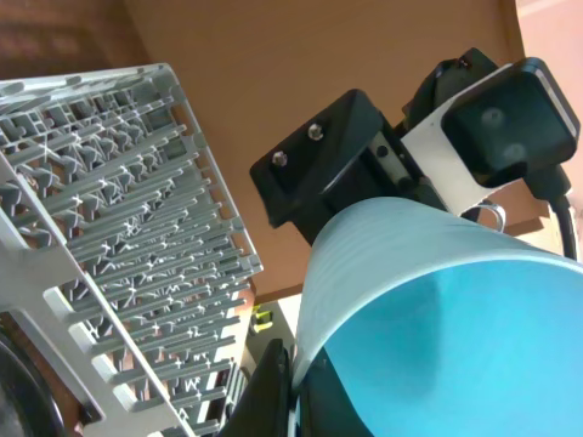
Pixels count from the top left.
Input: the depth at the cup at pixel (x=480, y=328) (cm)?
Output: 13.5 cm, roughly.
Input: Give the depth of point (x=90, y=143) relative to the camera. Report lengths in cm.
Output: Approximately 55.1 cm.
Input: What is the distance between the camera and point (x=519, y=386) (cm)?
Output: Depth: 12.0 cm.
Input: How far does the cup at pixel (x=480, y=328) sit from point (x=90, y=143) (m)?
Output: Estimated: 0.559 m.
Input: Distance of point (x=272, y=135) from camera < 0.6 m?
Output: No
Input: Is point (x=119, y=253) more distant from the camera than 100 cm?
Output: No
